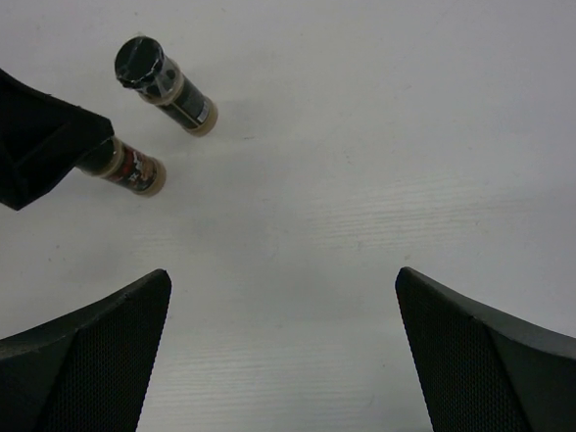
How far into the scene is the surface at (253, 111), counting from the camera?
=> The depth is 37.1 centimeters.
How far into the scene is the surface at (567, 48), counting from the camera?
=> The depth is 31.5 centimeters.
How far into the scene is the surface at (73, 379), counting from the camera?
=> The depth is 8.3 centimeters.
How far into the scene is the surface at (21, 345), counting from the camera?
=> The depth is 7.8 centimeters.
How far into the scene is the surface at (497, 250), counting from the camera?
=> The depth is 29.9 centimeters.
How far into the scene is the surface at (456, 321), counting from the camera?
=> The depth is 9.9 centimeters.
